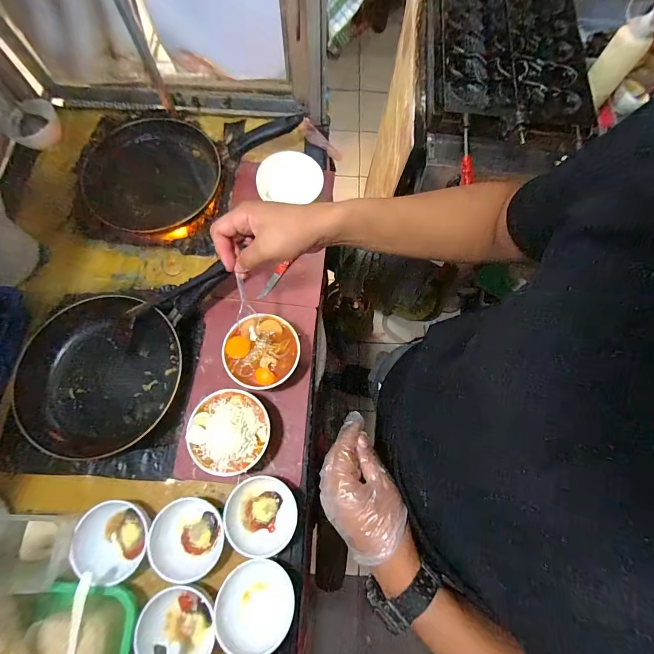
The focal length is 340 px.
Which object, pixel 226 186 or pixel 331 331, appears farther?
pixel 331 331

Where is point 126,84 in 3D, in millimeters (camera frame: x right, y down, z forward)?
(-382, -464, 649)

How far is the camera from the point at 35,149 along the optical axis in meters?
0.631

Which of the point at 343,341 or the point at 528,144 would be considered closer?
the point at 528,144

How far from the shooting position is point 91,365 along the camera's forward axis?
531 millimetres

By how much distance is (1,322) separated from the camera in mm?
536

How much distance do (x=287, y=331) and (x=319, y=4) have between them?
47.0 cm

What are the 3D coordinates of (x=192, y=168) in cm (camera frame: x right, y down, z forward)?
(-25.7, -30.4, 65.0)

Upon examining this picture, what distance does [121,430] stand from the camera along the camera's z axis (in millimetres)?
511

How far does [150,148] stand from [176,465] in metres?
0.567

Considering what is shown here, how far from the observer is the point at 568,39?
81.3 cm

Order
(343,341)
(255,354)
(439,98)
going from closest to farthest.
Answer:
(255,354)
(439,98)
(343,341)

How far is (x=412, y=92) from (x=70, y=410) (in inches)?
35.74

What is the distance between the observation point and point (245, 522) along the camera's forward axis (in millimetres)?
467

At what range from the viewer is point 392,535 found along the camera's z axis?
334mm

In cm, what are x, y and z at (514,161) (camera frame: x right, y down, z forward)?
(41.2, -36.3, 74.5)

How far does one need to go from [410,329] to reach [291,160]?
43.83 inches

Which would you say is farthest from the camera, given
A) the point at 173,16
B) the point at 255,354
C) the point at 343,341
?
the point at 343,341

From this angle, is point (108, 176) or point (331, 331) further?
point (331, 331)

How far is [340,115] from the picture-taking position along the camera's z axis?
1.845 metres

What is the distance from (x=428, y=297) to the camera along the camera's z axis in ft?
4.065

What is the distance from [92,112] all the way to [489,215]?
30.48 inches

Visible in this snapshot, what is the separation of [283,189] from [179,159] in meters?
0.243
